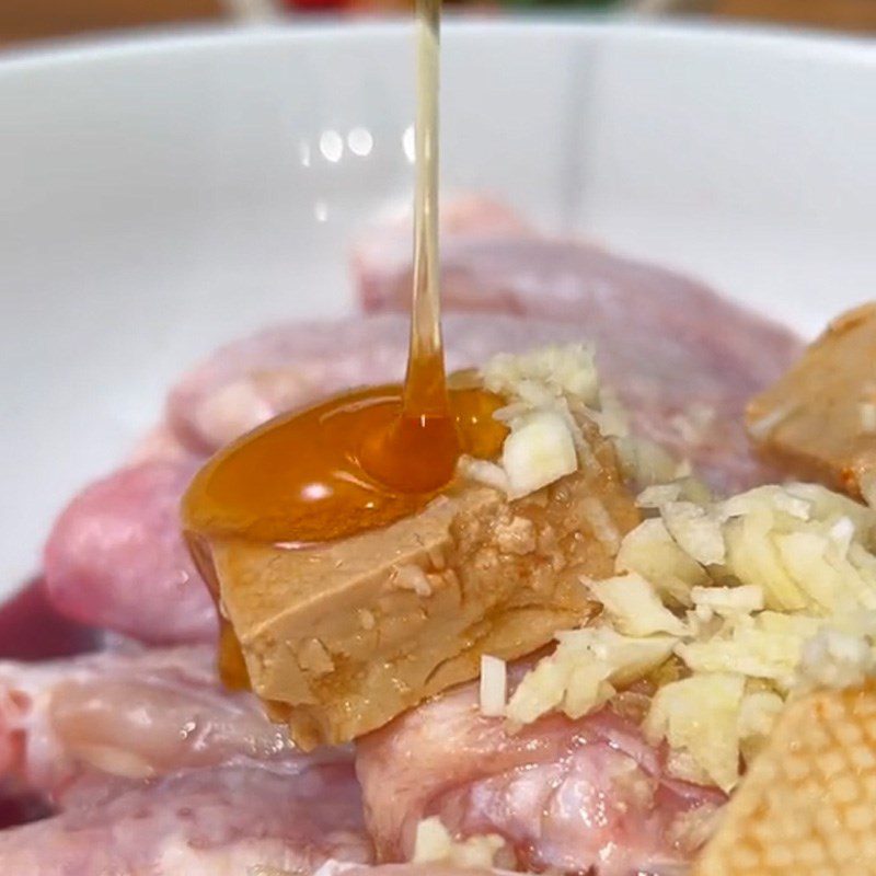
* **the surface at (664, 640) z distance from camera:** 16 centimeters
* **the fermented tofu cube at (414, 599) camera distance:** 16 centimeters
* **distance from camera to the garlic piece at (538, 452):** 17 centimeters
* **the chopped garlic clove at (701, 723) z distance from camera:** 16 centimeters
